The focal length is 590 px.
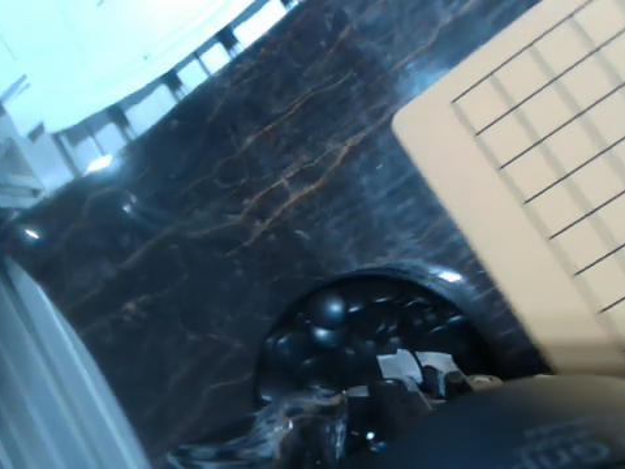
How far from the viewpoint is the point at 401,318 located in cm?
29.1

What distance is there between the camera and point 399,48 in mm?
337

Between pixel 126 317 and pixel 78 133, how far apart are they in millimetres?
130

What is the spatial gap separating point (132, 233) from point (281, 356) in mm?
146

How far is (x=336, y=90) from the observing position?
34.7 cm

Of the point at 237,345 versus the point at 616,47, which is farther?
the point at 237,345

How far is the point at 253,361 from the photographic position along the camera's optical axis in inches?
14.22

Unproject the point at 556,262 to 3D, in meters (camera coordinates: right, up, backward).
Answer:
(0.129, -0.015, -0.313)

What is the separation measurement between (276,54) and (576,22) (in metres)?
0.166

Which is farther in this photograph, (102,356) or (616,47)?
(102,356)

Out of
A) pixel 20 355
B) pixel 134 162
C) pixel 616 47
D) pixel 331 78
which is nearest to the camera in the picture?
pixel 616 47

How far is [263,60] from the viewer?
361 mm

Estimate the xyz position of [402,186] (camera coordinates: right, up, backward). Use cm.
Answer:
(5.2, 2.7, -33.6)

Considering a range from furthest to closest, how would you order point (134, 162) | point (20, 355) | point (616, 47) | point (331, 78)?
point (20, 355) → point (134, 162) → point (331, 78) → point (616, 47)

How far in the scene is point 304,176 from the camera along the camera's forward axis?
35.3cm

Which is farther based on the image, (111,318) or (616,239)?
(111,318)

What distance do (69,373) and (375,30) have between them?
299 millimetres

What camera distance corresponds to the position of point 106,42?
1.279ft

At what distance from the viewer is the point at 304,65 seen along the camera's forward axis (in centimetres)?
35.3

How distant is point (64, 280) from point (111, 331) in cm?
4.7

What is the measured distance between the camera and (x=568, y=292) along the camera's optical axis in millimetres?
311

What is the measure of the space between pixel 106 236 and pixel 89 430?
0.131m

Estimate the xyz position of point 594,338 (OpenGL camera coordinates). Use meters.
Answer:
(0.147, -0.054, -0.308)
